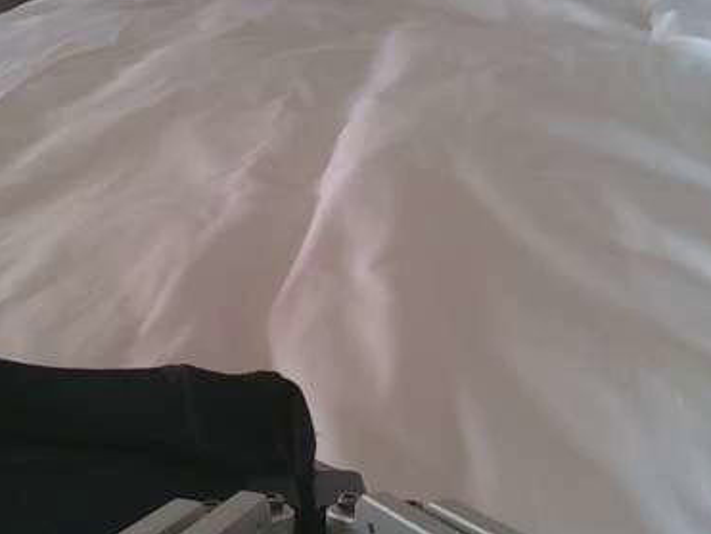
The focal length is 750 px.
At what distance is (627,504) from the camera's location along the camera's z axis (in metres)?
0.28

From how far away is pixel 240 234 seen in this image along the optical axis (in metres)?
0.45

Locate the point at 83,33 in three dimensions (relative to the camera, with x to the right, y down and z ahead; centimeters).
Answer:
(-36.8, -31.6, 99.6)

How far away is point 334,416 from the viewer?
317 mm

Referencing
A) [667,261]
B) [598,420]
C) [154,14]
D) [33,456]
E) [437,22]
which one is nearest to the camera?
[33,456]

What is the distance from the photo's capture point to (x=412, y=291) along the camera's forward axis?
385 millimetres

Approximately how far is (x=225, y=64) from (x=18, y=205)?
315 millimetres

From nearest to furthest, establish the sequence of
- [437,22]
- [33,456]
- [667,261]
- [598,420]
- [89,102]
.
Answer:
[33,456] → [598,420] → [667,261] → [89,102] → [437,22]

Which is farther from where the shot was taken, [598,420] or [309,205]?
[309,205]

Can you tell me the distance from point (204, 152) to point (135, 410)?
35.1cm

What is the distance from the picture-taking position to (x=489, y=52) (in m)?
0.72

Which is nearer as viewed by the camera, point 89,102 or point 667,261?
point 667,261

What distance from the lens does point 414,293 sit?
1.258 ft

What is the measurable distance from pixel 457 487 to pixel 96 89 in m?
0.63

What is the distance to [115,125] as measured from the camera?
2.171ft

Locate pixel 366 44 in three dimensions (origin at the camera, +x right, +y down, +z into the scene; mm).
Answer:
(10, -234, 817)

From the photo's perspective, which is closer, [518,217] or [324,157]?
[518,217]

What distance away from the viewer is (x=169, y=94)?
2.356 ft

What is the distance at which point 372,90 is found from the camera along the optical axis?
0.66 meters

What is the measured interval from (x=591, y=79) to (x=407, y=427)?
0.43 metres

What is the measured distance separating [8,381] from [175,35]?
0.75 meters

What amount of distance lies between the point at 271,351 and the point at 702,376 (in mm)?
187

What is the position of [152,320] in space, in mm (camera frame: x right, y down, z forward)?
(-106, 28, 381)
